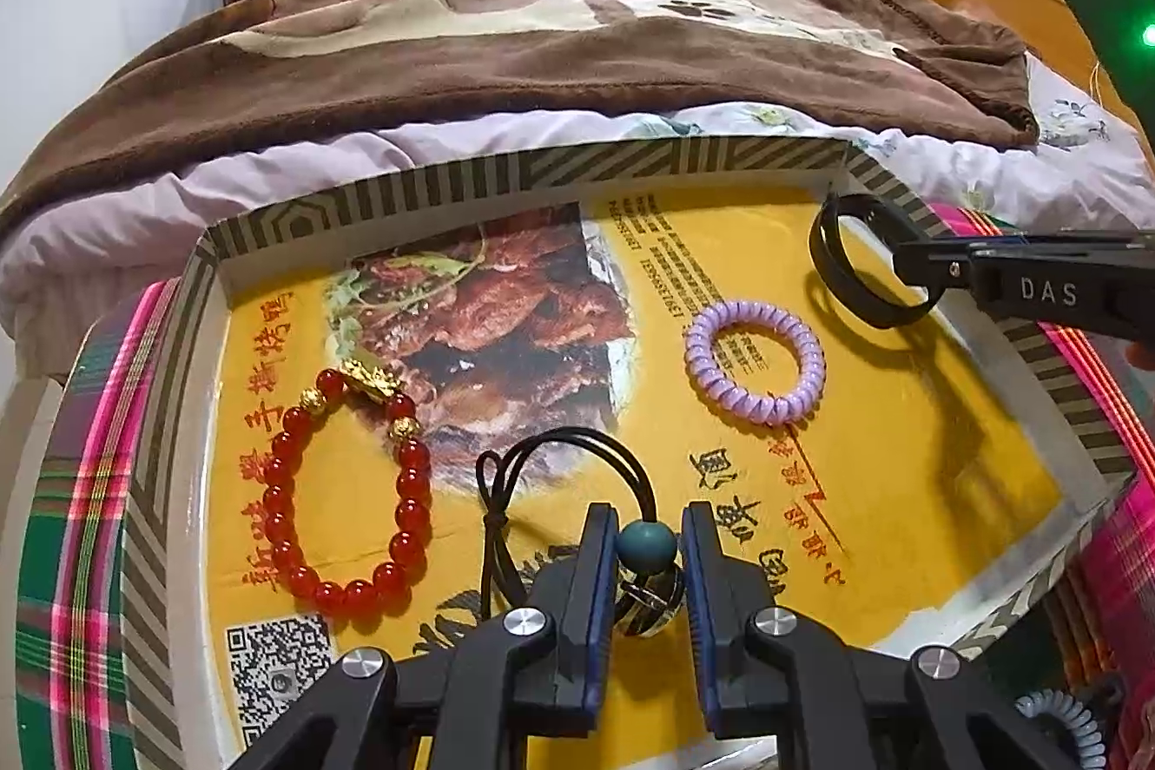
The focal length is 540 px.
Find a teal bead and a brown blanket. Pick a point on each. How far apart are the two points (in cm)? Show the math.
Teal bead: pixel (648, 549), depth ≈ 11.1 cm
Brown blanket: pixel (372, 36), depth ≈ 50.8 cm
Gap across the image ≈ 59.5 cm
Depth gap = 50.8 − 11.1 = 39.7 cm
Total distance = √(gap across the image² + depth gap²) = √(59.5² + 39.7²) = 71.5 cm
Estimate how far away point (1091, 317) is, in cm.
10.1
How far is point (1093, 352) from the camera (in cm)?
24.2
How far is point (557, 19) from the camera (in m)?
0.61
